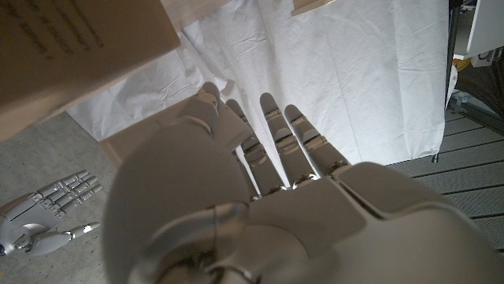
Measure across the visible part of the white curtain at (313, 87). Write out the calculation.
Actual size ≈ 137.7 cm
Opposite edges: (113, 87), (443, 87)
Apparent size = 443 - 113 = 330 px
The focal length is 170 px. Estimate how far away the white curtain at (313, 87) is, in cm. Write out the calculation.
Distance = focal length · actual size / apparent size = 170 · 137.7 / 330 = 70.9 cm
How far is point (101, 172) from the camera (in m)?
0.899
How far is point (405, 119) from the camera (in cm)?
74.0
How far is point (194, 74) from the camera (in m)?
0.746
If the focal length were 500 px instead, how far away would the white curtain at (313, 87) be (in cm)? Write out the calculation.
Distance = focal length · actual size / apparent size = 500 · 137.7 / 330 = 208.6 cm
